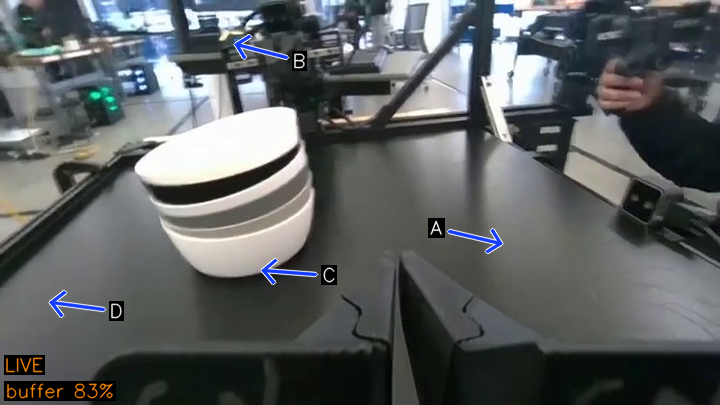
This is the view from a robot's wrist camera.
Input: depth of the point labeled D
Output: It's roughly 36.1 cm from the lens.
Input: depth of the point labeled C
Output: Maybe 37.6 cm.
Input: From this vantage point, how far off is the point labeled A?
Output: I'd say 41.0 cm.
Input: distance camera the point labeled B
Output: Roughly 54.9 cm from the viewpoint.
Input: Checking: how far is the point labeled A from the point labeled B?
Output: It's about 47.1 cm.
